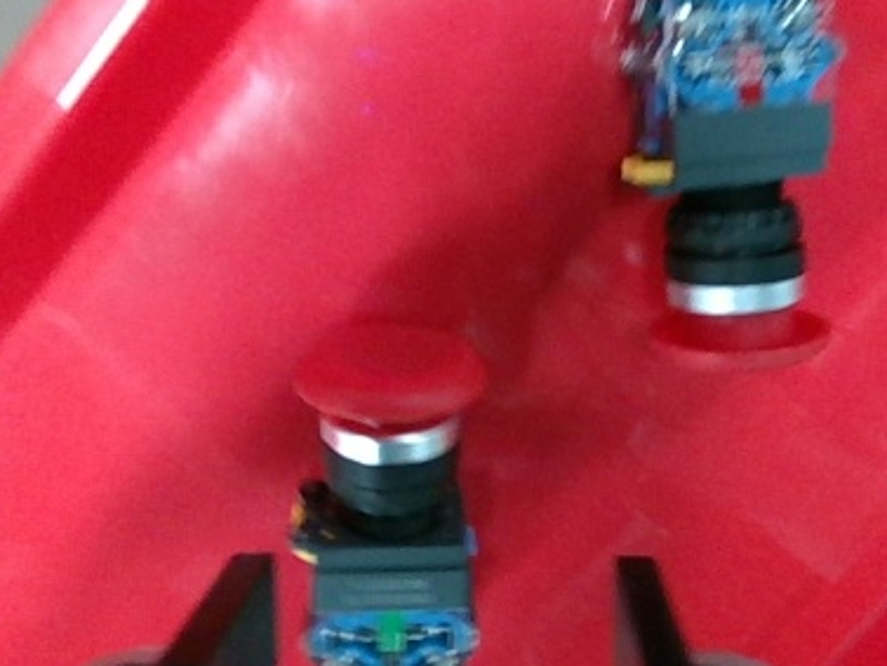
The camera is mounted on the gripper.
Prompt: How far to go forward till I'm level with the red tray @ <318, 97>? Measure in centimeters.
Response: 3.6

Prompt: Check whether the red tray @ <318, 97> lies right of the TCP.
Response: No

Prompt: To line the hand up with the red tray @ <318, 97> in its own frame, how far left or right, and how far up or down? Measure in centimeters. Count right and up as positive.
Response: (-2.8, 9.3)

